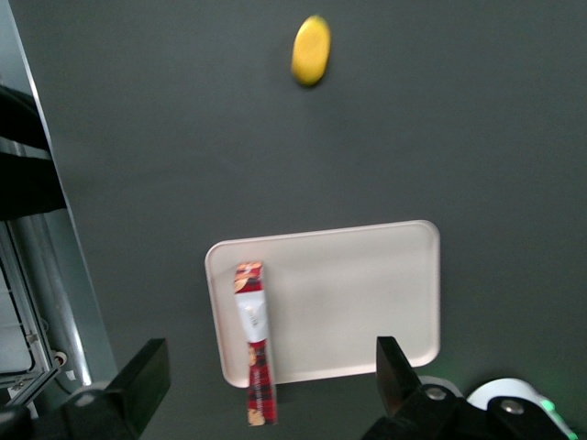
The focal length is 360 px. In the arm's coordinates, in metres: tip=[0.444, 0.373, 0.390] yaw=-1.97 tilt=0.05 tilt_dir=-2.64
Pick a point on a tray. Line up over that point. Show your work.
Tray: pixel (343, 288)
Spot straight below the gripper: (276, 208)
Error right in the picture ≈ 0.108 m
Error up in the picture ≈ -0.135 m
Picture right, in the arm's axes = (cos(yaw), sin(yaw)) = (cos(-1.97), sin(-1.97)) = (-0.389, -0.921)
Picture up, in the arm's axes = (-sin(yaw), cos(yaw)) = (0.921, -0.389)
Move = error right · picture right + error up · picture up = 0.108 · (-0.389, -0.921) + (-0.135) · (0.921, -0.389) = (-0.166, -0.047) m
Target = tip + move = (0.444, 0.373) + (-0.166, -0.047) = (0.278, 0.326) m
Length of the move = √((-0.166)² + (-0.047)²) = 0.173 m
Lined up before the move (within 0.02 m)? 0.173 ≥ 0.02, so no
